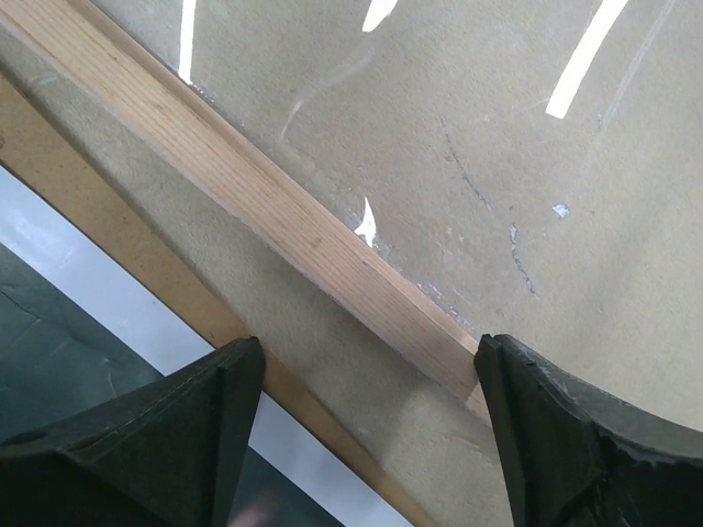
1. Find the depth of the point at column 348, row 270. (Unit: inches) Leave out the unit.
5.7
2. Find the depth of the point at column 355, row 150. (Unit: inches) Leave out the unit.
6.2
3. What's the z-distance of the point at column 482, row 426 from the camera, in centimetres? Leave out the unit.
17.5
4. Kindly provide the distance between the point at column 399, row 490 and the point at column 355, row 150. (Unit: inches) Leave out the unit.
4.8
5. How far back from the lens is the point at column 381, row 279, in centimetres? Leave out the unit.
14.6
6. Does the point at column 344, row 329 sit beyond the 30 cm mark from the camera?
no
